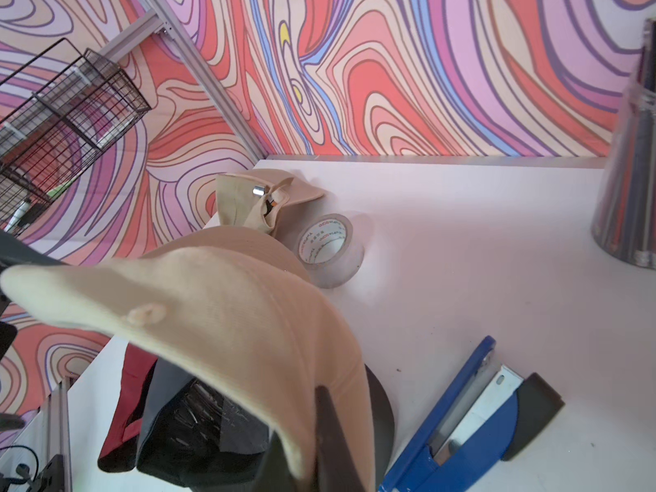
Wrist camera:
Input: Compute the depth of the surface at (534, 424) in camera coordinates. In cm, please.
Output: Somewhere near 21.4 centimetres.
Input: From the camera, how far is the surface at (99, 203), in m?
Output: Approximately 0.597 metres.
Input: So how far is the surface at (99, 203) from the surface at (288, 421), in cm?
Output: Roughly 75.1 centimetres in a straight line.
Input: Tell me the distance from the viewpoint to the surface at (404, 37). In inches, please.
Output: 15.3 inches from the camera.
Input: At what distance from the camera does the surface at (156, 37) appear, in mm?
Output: I'd estimate 603 millimetres.
